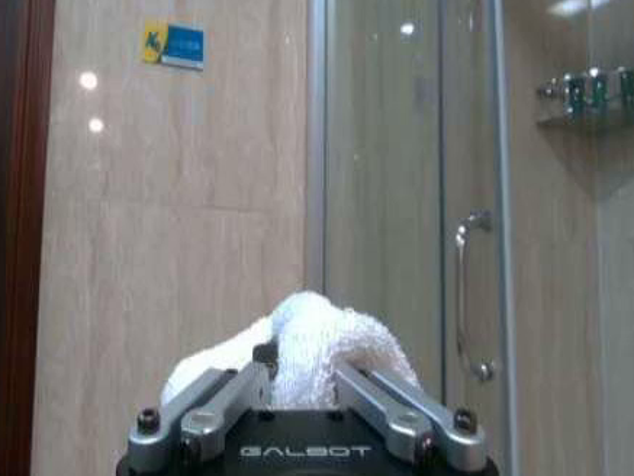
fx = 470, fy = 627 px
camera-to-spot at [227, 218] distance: 35.9 inches
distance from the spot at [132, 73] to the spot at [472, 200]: 24.5 inches
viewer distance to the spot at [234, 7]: 36.9 inches
